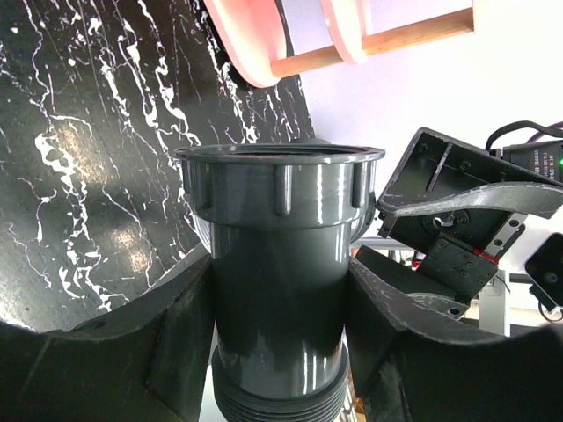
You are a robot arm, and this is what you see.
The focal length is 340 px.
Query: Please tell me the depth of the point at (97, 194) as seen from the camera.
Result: It's about 36.1 cm away.
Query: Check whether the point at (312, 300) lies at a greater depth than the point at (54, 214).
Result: No.
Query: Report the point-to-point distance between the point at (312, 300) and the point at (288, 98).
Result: Straight line: 67.3 cm.
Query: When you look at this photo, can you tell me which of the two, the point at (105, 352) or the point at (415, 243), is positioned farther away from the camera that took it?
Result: The point at (415, 243) lies farther out.
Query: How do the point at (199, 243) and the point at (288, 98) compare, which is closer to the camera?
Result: The point at (199, 243) is nearer the lens.
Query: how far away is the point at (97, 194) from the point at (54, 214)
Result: I get 4.7 cm.
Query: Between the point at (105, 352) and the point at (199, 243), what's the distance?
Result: Estimated: 44.8 cm.
